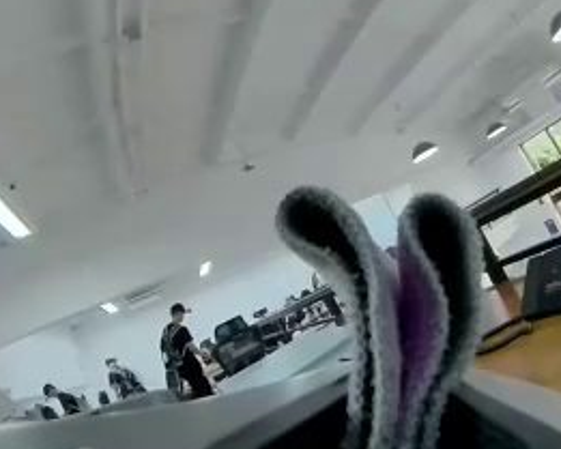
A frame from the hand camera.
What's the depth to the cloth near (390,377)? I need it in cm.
7.5 cm
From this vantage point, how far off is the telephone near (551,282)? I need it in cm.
69.4 cm
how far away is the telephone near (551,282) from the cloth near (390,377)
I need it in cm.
95.3 cm
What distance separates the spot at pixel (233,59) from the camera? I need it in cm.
428.6 cm
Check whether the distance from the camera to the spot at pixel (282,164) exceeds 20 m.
no
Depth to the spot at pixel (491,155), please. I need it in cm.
630.4 cm
